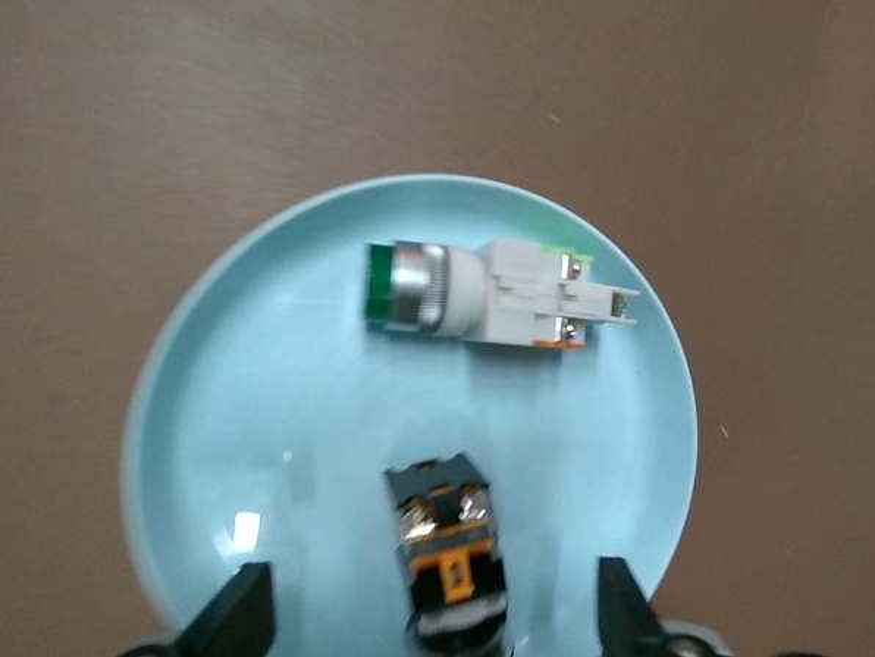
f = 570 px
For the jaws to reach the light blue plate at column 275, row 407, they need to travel 53 mm left, 45 mm up and 20 mm forward.
